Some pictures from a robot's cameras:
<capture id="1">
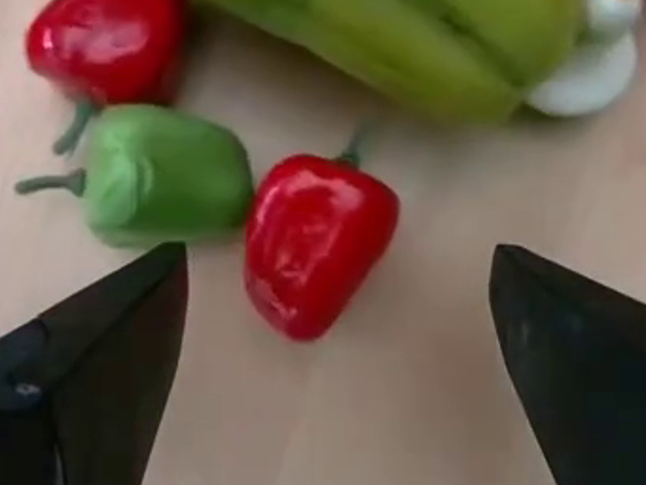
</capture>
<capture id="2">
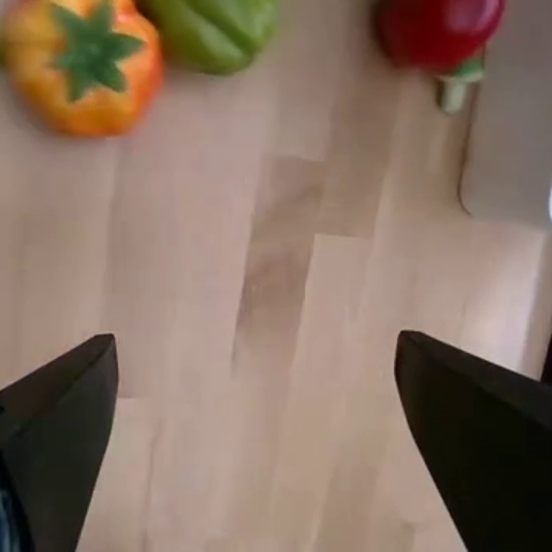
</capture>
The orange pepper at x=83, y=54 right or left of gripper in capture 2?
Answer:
Left.
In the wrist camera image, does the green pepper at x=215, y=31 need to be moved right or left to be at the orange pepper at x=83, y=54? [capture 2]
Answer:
Left.
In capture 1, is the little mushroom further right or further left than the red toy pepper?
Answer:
Right.
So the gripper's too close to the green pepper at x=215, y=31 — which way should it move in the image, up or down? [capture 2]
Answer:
Down.
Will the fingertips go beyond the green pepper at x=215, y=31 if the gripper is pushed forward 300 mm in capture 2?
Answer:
Yes.
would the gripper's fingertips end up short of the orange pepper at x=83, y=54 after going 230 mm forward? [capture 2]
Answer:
No.
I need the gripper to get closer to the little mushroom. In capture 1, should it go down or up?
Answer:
Up.
